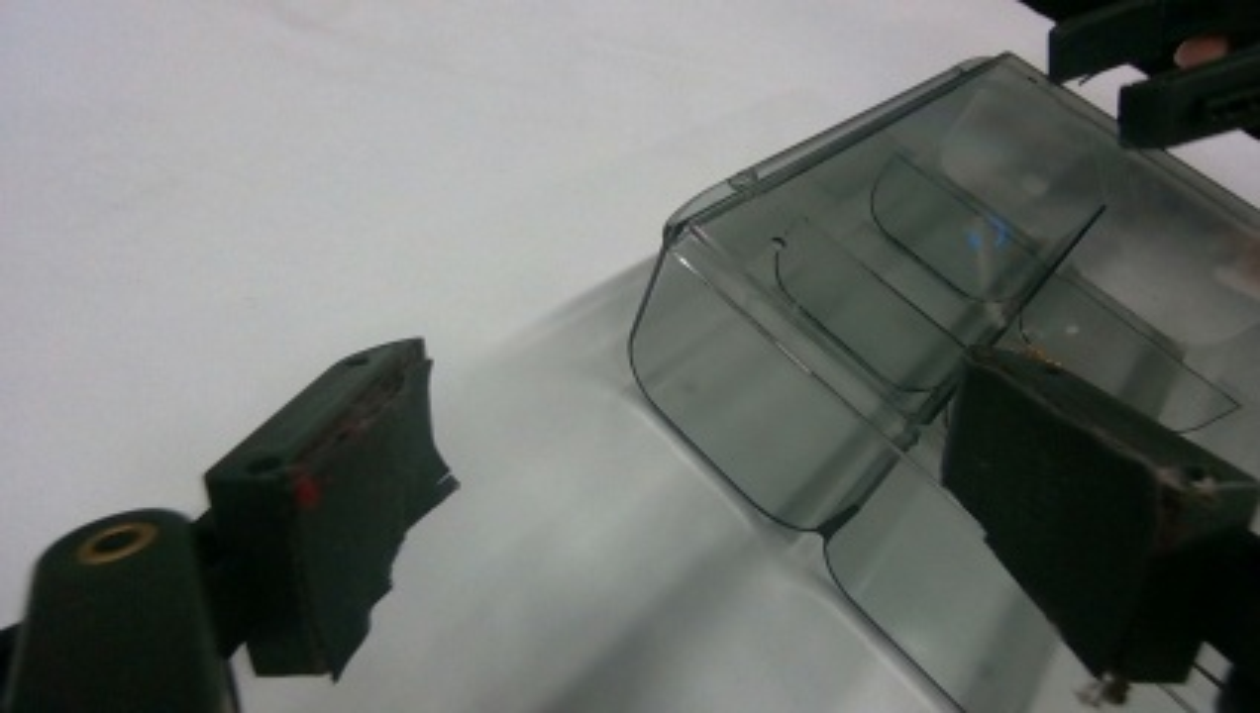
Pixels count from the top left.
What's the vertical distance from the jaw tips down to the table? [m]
approximately 0.04 m
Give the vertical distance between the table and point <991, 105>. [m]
approximately 0.03 m
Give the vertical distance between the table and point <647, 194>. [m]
approximately 0.00 m
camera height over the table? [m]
approximately 0.13 m
